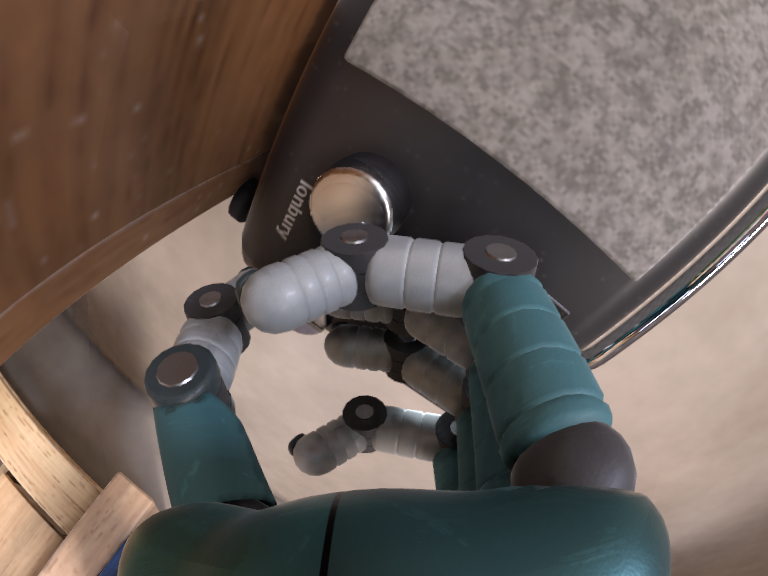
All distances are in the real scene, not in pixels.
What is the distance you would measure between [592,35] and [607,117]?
21 mm

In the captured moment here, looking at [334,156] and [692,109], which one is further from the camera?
[334,156]

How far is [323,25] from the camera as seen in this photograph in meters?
0.118

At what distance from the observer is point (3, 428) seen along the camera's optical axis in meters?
0.261

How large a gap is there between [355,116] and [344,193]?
0.025 metres

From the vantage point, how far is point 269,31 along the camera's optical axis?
0.313 ft

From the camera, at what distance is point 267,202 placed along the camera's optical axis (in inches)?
5.30

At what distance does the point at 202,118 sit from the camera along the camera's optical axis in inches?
3.91

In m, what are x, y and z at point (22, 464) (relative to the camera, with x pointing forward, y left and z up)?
(0.255, 0.413, -0.202)

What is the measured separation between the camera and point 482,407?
79 mm

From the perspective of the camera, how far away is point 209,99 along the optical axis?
9.6 centimetres

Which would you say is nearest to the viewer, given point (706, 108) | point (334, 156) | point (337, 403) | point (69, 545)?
point (706, 108)

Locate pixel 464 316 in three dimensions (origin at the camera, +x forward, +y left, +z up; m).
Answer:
(0.077, -0.017, -0.006)

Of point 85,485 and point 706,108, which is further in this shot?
point 85,485

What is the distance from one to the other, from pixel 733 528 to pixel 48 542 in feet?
3.406

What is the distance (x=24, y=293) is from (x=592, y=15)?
158 millimetres

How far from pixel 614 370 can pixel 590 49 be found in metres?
0.330

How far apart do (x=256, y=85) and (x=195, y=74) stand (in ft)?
0.109

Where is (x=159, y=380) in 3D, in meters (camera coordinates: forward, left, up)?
(0.089, 0.061, -0.025)

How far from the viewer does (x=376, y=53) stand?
0.290 ft

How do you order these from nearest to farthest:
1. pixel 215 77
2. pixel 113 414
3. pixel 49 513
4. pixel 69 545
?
pixel 215 77 < pixel 69 545 < pixel 49 513 < pixel 113 414

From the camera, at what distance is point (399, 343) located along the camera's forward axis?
12.5 cm

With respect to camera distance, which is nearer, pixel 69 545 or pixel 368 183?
pixel 368 183
